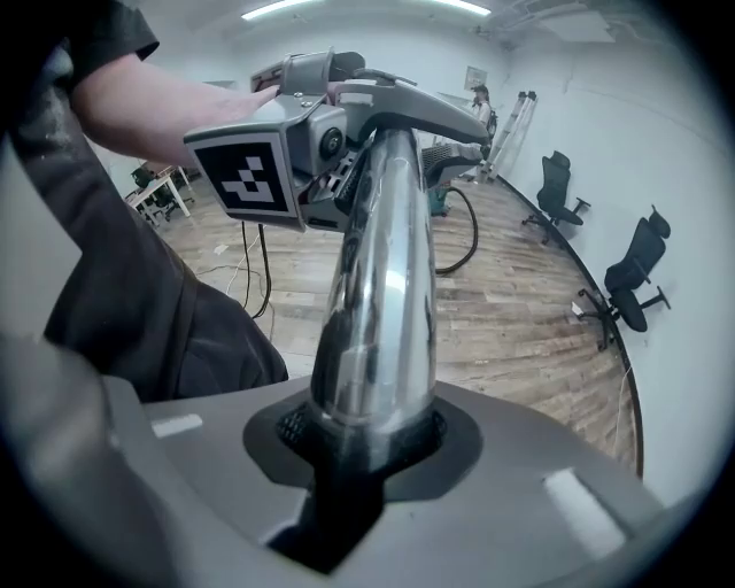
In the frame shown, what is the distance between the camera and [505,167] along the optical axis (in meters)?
2.43

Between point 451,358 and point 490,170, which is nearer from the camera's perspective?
point 451,358

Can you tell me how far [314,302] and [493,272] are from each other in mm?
1383

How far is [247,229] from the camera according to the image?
1.52 m

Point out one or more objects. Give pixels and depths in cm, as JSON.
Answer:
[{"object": "hose", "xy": [476, 232], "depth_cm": 152.2}]

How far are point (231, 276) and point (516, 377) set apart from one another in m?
2.07

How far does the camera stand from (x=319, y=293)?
108.6cm

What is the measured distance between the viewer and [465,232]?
1.52 m

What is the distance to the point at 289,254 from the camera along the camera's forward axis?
50.98 inches

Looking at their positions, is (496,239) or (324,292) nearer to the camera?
(324,292)

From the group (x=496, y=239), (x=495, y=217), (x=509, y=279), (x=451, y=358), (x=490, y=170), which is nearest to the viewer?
(x=451, y=358)

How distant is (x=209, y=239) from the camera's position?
1.45 metres

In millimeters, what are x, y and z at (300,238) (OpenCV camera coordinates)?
(-575, -432, 1414)

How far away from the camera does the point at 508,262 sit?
1.30 metres

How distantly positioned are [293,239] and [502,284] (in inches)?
69.29

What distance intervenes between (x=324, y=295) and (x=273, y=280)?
40.4cm

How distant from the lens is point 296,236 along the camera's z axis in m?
1.44

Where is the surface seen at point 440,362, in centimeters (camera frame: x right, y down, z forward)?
(39.3, 39.6, 84.1)
